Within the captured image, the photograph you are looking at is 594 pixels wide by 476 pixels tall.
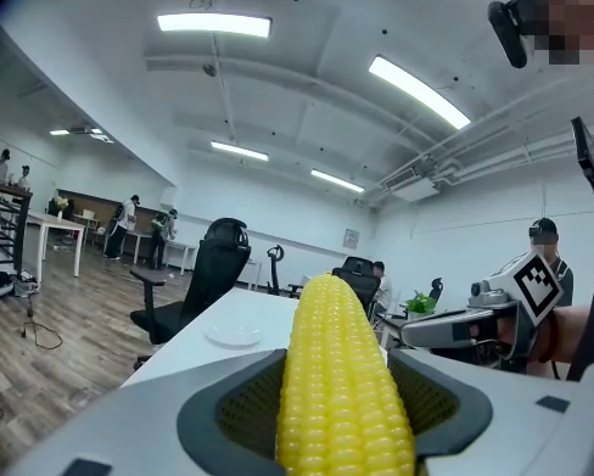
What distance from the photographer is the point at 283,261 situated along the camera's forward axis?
482.6cm

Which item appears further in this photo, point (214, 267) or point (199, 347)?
point (214, 267)

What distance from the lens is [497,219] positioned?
5.492 ft

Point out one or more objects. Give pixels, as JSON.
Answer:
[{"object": "corn cob", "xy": [341, 420]}]

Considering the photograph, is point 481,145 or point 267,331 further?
point 481,145

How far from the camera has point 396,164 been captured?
11.416ft

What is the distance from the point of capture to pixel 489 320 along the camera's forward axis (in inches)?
4.56

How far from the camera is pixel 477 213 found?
203.3cm

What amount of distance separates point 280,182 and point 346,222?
7.018ft

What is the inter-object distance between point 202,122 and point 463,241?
564.9 cm

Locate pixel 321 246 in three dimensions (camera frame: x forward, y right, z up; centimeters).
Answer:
(499.9, 67.5, -23.0)

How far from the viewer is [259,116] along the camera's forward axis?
11.243 feet

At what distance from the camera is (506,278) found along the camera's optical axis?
0.122 m

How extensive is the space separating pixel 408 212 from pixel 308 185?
273.7 cm

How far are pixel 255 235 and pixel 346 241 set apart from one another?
2496mm

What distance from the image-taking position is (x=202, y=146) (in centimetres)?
451.0

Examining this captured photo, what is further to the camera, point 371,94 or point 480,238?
point 371,94

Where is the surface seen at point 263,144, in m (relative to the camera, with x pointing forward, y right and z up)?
(3.970, -0.784, 2.070)
